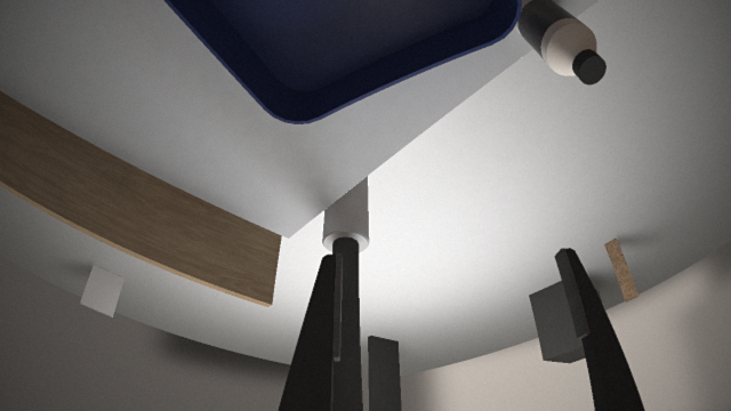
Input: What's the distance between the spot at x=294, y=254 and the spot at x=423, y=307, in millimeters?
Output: approx 1286 millimeters
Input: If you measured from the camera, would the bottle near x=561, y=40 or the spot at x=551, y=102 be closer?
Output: The bottle near x=561, y=40 is nearer.
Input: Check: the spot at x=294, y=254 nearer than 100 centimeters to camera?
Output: no
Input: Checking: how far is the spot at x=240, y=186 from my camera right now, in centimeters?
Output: It's about 52.8 centimeters away.
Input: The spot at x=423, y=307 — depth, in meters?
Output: Somewhere near 2.663 meters.
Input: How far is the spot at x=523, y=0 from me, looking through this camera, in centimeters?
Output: I'd say 28.8 centimeters.
